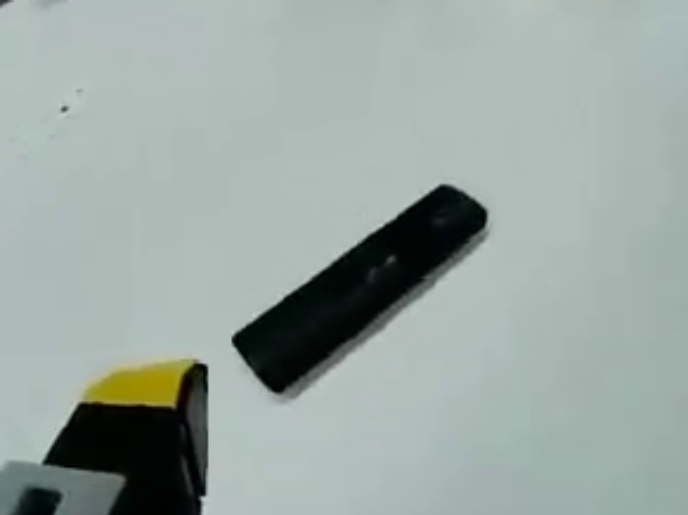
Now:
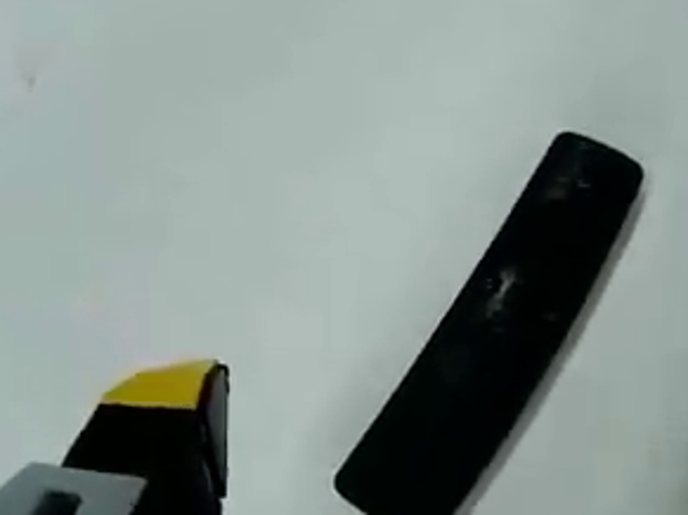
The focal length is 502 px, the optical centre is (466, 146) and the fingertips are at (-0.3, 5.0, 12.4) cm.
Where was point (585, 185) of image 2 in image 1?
[446, 216]
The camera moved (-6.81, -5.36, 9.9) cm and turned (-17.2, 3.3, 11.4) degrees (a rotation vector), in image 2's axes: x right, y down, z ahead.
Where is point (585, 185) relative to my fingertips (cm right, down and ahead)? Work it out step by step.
In image 1: (446, 216)
Lens distortion: small
With the camera's turn undone = (446, 216) rotated by (17.2, -3.3, -11.4) degrees = (416, 71)
Disparity in x = 416 - 585 = -169 px
Pixels from centre = 416 - 466 = -50 px
Depth = (focal length * move right - pixels from centre * move ahead) / disparity = (502 * (-6.81) - (-50) * 9.9) / (-169) = (-3418.62 - (-495)) / (-169) = -2923.62 / (-169) = 17.3 cm
Right of the camera = (x - centre x) * depth / focal length = (585 - 466) * 17.3 / 502 = 4.1 cm
Down from the camera = (y - centre y) * depth / focal length = (185 - 146) * 17.3 / 502 = 1.3 cm
From the fingertips = (right, down, depth) - fingertips = (4.1, 1.3, 17.3) - (-0.3, 5.0, 12.4) = (4.4, -3.7, 4.9) cm
Between the fingers? no
